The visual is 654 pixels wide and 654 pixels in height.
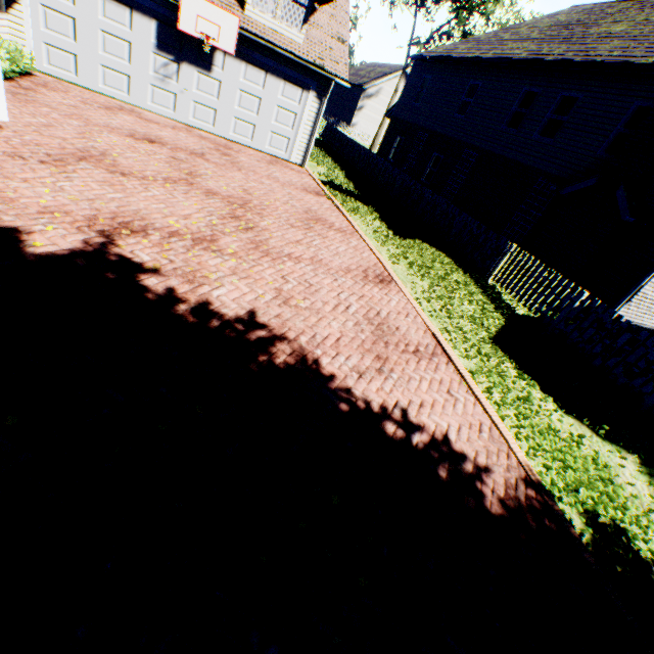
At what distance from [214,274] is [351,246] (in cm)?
447

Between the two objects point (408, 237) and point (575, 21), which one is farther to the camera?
point (575, 21)

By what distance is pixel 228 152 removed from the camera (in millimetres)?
11766

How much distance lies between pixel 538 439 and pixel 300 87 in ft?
46.2

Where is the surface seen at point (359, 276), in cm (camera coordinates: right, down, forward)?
(75, -119, 767)

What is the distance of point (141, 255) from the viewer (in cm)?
514

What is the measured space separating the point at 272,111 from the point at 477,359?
1223 cm

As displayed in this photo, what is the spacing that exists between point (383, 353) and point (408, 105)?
2253 cm

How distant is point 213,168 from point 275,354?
25.0 ft

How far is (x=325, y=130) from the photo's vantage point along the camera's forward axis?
26.5m

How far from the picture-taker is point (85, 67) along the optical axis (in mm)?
10828

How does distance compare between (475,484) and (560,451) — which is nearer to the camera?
(475,484)

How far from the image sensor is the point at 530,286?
959cm

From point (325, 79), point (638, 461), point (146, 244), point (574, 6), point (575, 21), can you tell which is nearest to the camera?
point (146, 244)

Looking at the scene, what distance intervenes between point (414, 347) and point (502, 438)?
2.08m

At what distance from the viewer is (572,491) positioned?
5.21m

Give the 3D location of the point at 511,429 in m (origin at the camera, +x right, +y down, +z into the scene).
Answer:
(3.22, 1.79, 5.71)

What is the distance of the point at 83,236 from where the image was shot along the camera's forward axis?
4.96m

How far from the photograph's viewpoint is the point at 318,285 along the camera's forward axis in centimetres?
658

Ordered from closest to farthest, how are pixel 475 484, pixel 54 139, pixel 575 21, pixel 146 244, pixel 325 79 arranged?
pixel 475 484, pixel 146 244, pixel 54 139, pixel 325 79, pixel 575 21

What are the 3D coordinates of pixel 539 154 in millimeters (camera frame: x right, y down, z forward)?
(8470, -6878, 13062)

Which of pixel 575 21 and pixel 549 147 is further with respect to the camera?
pixel 575 21

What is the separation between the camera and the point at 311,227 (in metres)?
8.91
